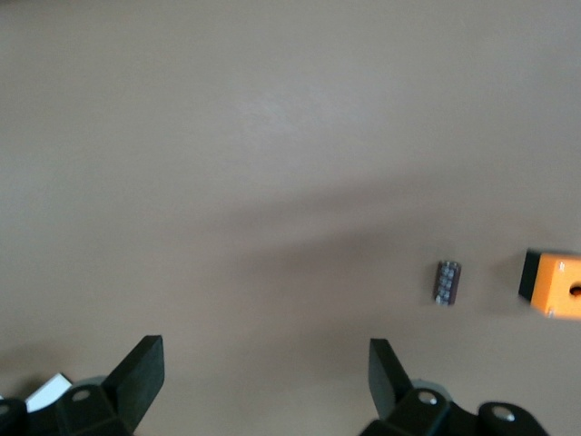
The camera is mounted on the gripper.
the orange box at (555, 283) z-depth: 18.8 inches
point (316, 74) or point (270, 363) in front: point (316, 74)
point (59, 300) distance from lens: 22.4 inches
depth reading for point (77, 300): 22.4 inches
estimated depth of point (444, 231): 20.9 inches
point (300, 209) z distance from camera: 20.9 inches
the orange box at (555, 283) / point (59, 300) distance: 29.5 inches
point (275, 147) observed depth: 20.2 inches
